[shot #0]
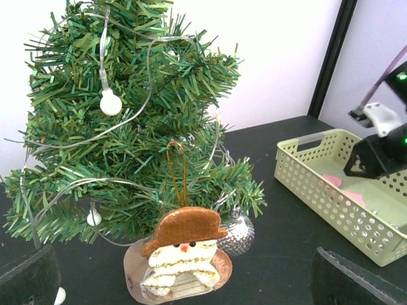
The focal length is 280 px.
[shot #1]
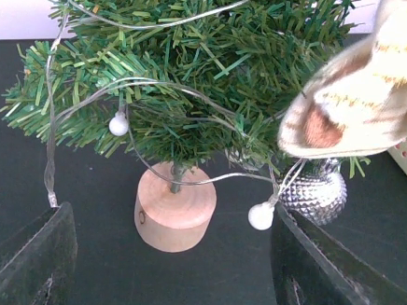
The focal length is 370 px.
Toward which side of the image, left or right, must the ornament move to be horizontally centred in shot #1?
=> right
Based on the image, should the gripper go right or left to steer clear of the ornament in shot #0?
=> right
